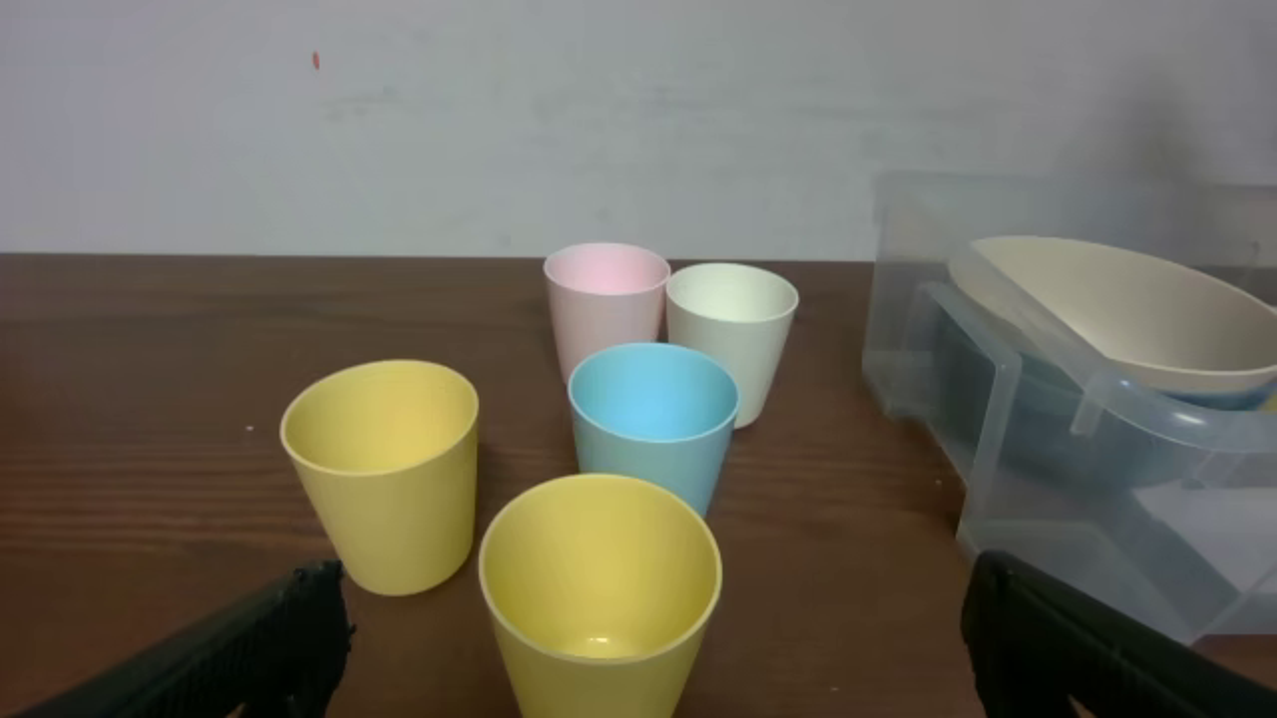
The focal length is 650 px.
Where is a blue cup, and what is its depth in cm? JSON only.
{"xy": [653, 395], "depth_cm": 32.2}
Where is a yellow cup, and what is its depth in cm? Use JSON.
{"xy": [380, 429], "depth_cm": 29.3}
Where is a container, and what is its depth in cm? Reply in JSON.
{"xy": [1120, 475], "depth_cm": 23.7}
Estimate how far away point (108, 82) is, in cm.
49.9
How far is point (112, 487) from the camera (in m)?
0.336
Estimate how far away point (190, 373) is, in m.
0.425
